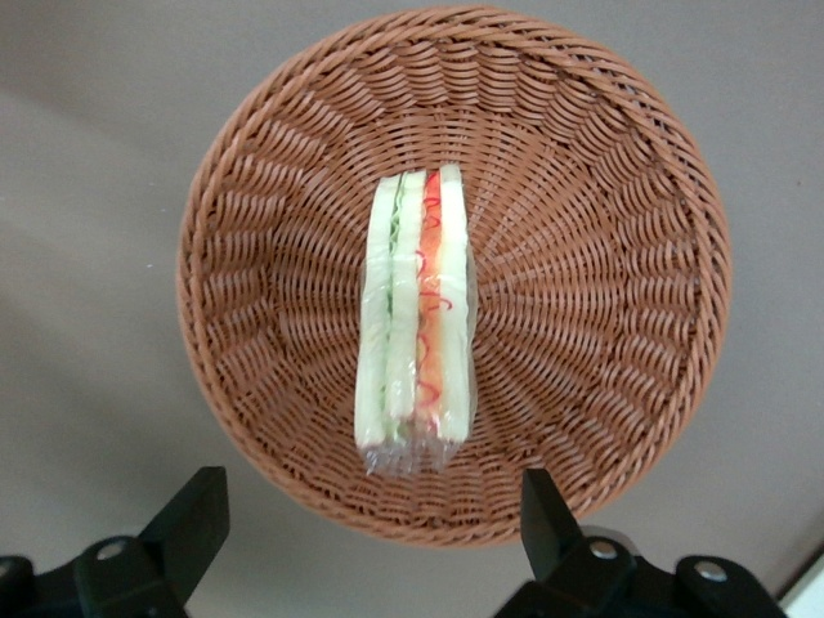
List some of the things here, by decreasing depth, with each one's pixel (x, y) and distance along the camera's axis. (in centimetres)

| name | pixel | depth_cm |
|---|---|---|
| brown wicker basket | [599, 236] | 29.1 |
| wrapped sandwich | [415, 392] | 20.8 |

